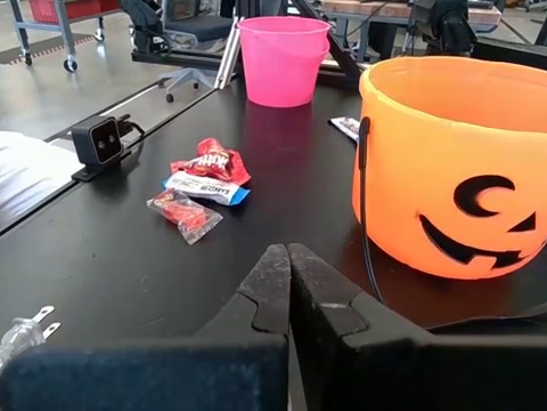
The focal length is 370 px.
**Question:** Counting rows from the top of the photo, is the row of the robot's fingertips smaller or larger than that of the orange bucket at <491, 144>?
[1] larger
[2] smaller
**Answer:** 1

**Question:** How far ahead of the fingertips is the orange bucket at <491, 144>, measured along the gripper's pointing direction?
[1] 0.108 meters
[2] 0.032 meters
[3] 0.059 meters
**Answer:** 1

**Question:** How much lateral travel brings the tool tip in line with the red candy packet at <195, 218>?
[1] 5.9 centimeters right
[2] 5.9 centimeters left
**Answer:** 2

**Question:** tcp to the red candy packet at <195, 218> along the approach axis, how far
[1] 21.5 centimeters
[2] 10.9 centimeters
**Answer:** 1

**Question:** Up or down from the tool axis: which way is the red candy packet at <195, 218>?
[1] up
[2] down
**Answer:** 2

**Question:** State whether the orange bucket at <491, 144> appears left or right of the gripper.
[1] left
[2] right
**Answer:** 2

